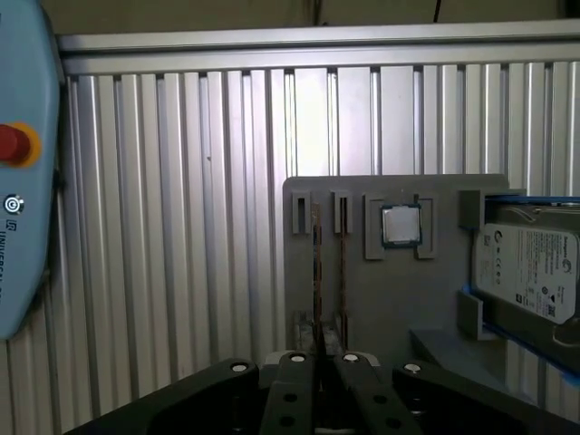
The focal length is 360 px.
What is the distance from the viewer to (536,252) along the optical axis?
0.790ft

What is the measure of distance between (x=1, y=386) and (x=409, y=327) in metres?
0.399

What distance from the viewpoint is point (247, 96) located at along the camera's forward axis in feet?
1.076

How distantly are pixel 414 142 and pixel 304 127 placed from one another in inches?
4.03

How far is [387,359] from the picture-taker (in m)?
0.334

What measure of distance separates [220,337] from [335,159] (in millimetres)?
200

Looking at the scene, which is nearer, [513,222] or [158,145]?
[513,222]

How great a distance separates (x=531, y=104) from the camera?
324mm

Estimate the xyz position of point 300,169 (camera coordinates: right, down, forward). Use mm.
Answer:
(9, -48, 329)

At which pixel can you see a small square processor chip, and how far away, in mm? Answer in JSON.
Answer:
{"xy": [399, 225], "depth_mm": 314}

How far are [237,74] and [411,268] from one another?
23.8cm

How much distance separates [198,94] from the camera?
0.327m

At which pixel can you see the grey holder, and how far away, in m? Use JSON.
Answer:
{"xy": [362, 300], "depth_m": 0.331}

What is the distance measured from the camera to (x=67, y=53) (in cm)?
32.7

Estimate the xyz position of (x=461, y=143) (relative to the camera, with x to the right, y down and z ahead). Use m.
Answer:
(0.157, -0.071, 0.326)

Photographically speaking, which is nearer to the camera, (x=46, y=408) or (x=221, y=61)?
(x=221, y=61)

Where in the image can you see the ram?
(316, 272)

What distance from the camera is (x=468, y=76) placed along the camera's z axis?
1.057 feet

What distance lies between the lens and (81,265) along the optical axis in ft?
1.108

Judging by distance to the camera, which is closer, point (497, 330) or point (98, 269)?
point (497, 330)
